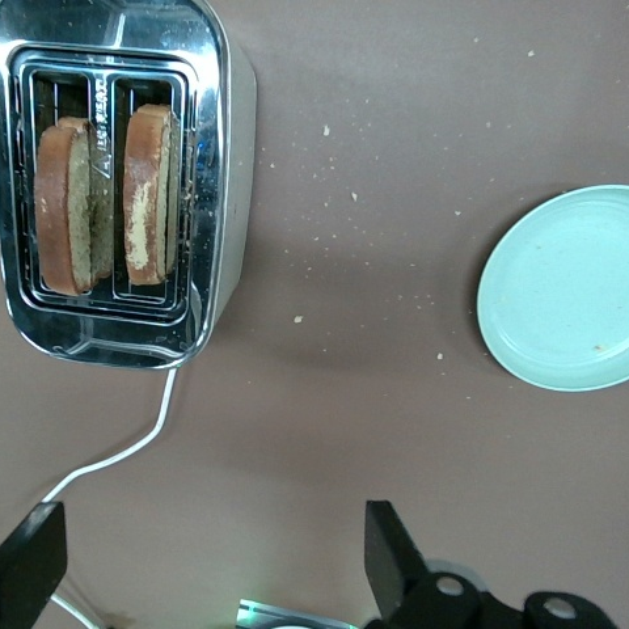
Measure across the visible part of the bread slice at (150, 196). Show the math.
Actual size ≈ 10.1 cm
Opposite edges: (150, 105), (150, 283)
Size in pixels = 283 - 105 = 178 px
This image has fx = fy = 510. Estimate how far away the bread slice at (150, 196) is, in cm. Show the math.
Distance from the camera = focal length · actual size / size in pixels = 510 · 10.1 / 178 = 28.9 cm
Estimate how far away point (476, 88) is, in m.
0.441
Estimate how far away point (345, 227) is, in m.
0.492
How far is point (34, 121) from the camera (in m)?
0.314
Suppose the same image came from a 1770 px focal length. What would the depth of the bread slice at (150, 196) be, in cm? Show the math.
Distance from the camera = focal length · actual size / size in pixels = 1770 · 10.1 / 178 = 100.4 cm
